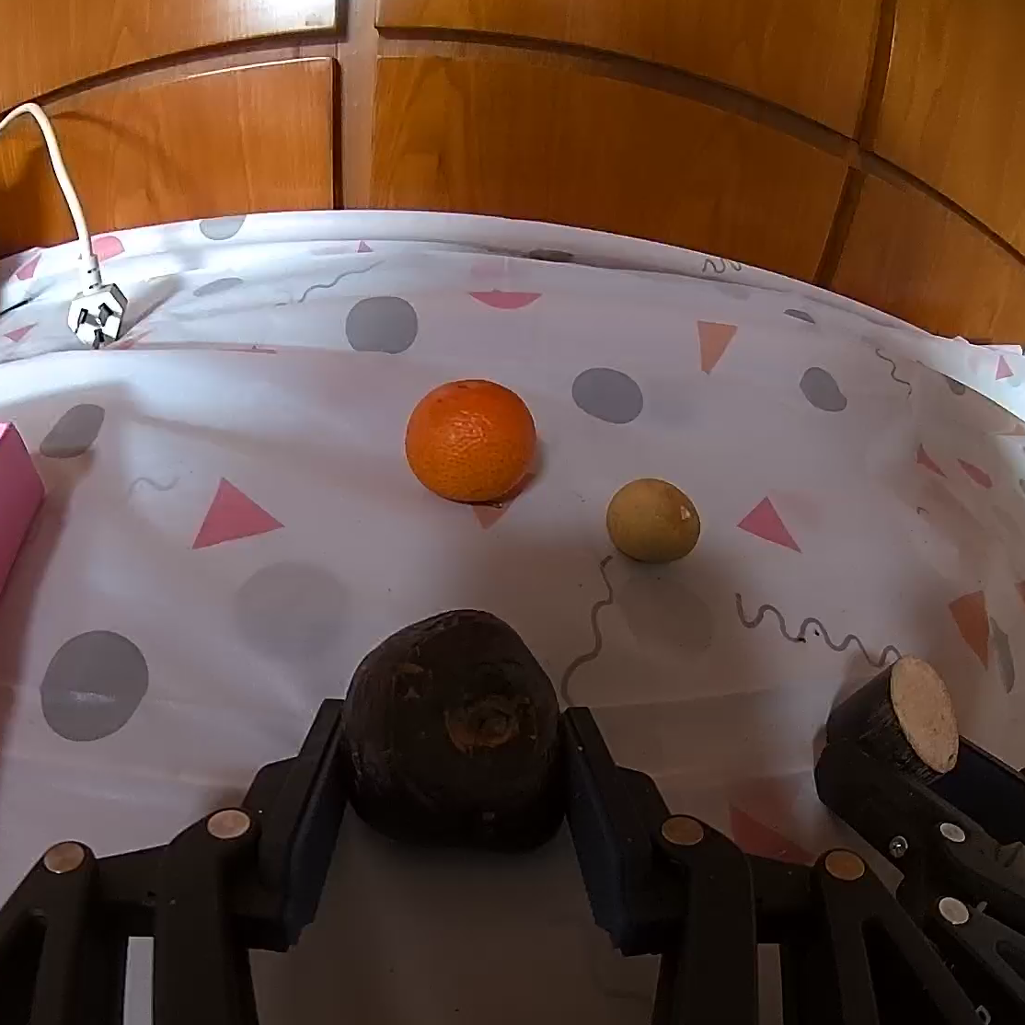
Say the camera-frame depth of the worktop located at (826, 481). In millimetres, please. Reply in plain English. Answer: The worktop located at (826, 481) has a depth from the camera of 207 mm.
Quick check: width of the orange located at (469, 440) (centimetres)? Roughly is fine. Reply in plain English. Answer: The orange located at (469, 440) has a width of 4 cm.
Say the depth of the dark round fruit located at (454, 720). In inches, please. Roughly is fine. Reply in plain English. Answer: The dark round fruit located at (454, 720) has a depth from the camera of 4 in.
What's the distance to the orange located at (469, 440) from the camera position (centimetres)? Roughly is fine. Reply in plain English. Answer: From the viewpoint of this photo, the orange located at (469, 440) is 16 cm away.
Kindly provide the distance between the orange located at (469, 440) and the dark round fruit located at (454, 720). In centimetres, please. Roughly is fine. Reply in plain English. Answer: The dark round fruit located at (454, 720) lies at a distance from the orange located at (469, 440) of about 9 cm.
